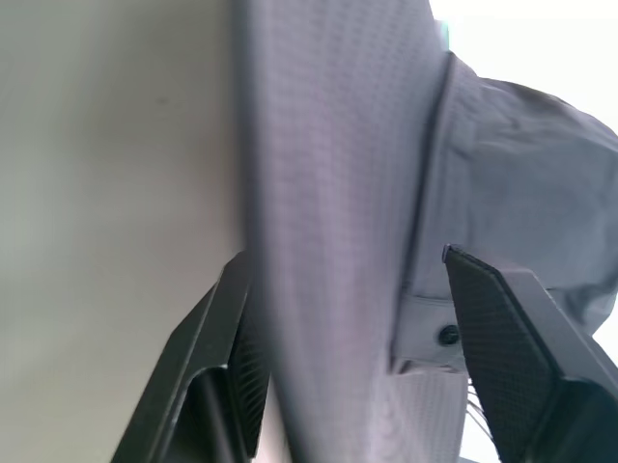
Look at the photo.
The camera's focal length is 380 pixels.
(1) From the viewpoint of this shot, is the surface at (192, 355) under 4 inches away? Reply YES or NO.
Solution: YES.
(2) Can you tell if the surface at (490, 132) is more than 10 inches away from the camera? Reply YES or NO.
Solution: NO.
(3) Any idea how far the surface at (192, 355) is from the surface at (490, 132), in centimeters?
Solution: 16.3
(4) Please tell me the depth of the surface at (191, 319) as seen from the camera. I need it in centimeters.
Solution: 7.0
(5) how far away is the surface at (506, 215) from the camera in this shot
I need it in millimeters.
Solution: 169
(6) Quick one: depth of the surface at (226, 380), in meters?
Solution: 0.061
